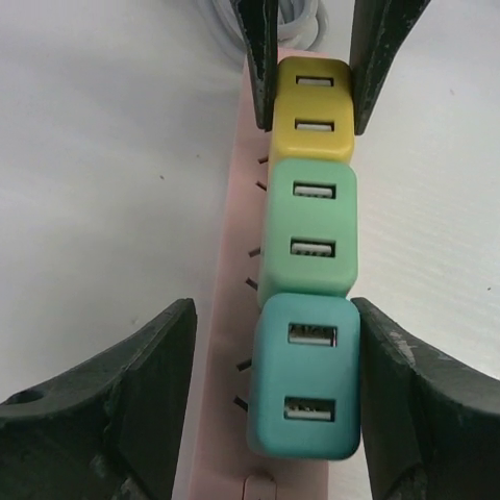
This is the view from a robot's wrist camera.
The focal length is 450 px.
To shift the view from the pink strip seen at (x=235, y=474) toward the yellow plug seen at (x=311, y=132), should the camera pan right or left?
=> right
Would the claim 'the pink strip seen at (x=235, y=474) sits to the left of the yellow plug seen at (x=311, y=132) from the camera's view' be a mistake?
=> no
